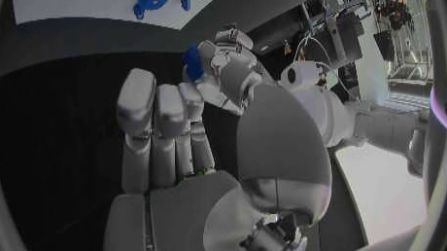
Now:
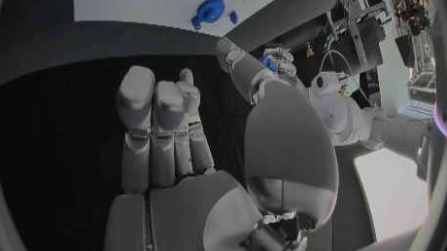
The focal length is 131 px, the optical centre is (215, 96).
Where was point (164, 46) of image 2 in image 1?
[113, 42]
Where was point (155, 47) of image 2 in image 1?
[103, 44]
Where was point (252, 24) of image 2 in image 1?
[214, 14]
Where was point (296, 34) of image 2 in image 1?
[271, 30]
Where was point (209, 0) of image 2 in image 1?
out of view
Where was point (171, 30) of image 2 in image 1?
[115, 23]
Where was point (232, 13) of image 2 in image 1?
out of view
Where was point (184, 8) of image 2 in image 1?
out of view
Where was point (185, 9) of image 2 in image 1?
out of view
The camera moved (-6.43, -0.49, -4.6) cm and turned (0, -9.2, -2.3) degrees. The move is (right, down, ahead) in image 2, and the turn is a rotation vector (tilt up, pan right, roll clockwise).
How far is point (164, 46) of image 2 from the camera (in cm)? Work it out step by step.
Match in image 1: (113, 42)
Lens distortion: too large to triangulate
Depth ≈ 34.2 cm
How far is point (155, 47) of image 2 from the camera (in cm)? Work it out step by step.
Match in image 1: (103, 44)
Lens distortion: too large to triangulate
Depth ≈ 32.3 cm
